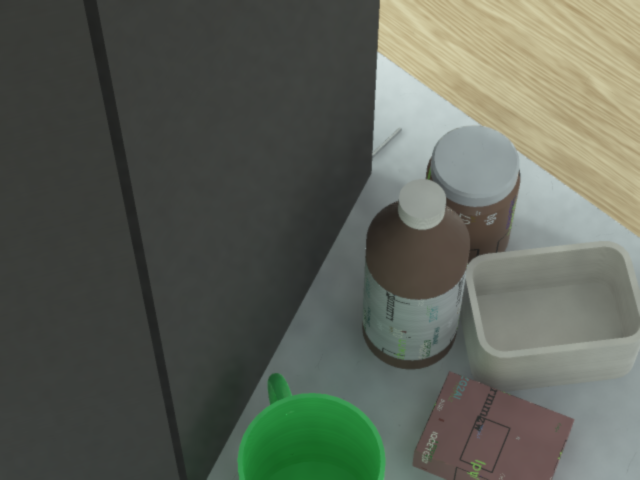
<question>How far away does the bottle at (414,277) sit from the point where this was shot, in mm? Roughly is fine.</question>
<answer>approx. 1019 millimetres</answer>
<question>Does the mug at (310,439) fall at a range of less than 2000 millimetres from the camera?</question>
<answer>yes</answer>
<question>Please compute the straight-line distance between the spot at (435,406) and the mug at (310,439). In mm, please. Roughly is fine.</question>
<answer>approx. 93 millimetres</answer>
